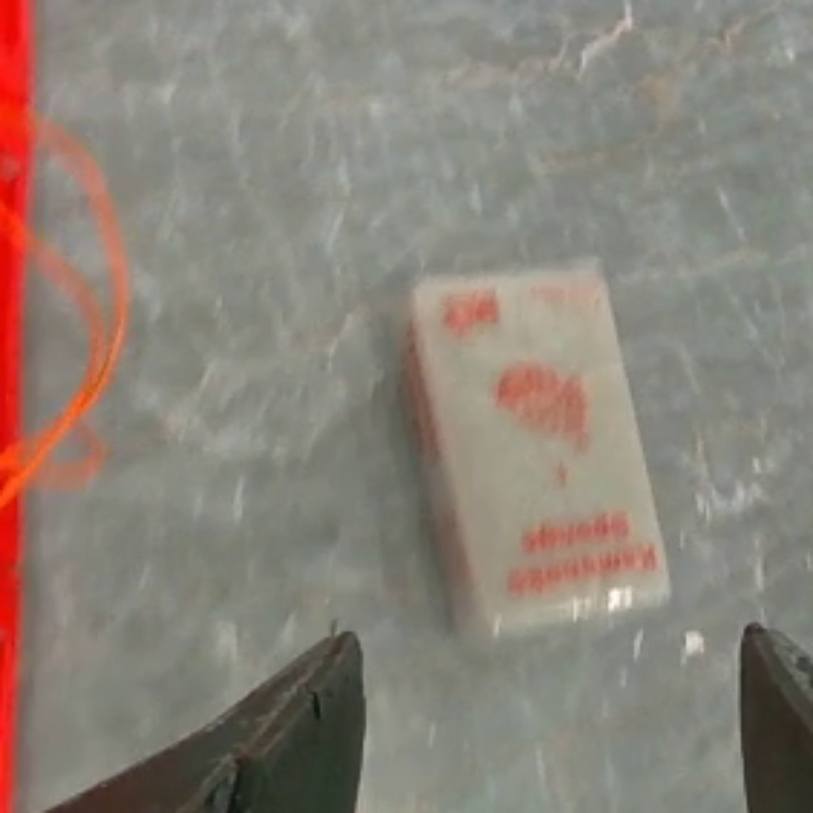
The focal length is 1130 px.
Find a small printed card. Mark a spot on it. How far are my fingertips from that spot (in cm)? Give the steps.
Where the fingertips would meet: pixel (547, 667), depth ≈ 14.9 cm
Small printed card: pixel (534, 445), depth ≈ 35.2 cm
Forward = object depth − fingertip depth = 35.2 − 14.9 = 20.3 cm
Right of the fingertips ≈ -0.7 cm
Down from the fingertips ≈ -4.2 cm
Total distance = √(forward² + right² + down²) = √(20.3² + (-0.7)² + (-4.2)²) = 20.7 cm
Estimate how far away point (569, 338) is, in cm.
36.5
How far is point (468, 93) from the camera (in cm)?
39.8
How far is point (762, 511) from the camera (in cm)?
42.5
